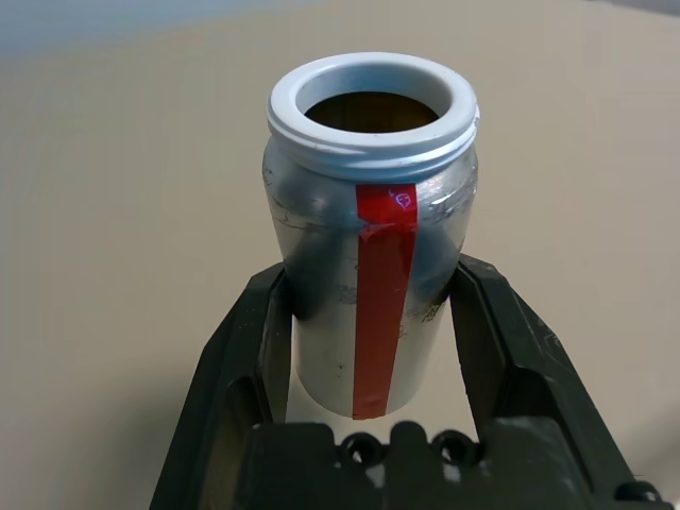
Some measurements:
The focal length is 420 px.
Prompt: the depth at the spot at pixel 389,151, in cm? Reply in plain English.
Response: Close to 7.6 cm.

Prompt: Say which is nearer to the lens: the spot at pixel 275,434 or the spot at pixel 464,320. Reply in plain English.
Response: Looks like the spot at pixel 275,434.

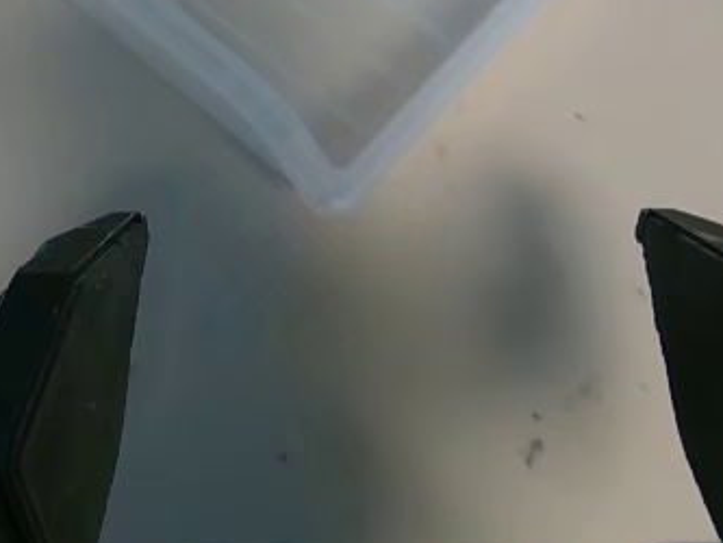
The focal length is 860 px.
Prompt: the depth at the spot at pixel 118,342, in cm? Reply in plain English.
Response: Close to 11.1 cm.

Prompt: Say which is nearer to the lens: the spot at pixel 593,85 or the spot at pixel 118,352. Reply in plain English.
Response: Looks like the spot at pixel 118,352.

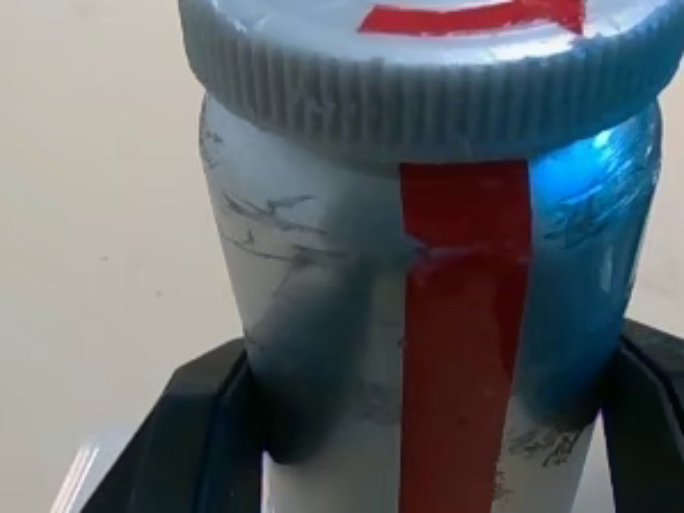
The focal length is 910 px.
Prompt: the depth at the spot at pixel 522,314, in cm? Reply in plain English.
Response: Close to 9.0 cm.

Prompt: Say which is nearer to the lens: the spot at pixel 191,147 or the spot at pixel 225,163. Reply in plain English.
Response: Looks like the spot at pixel 225,163.

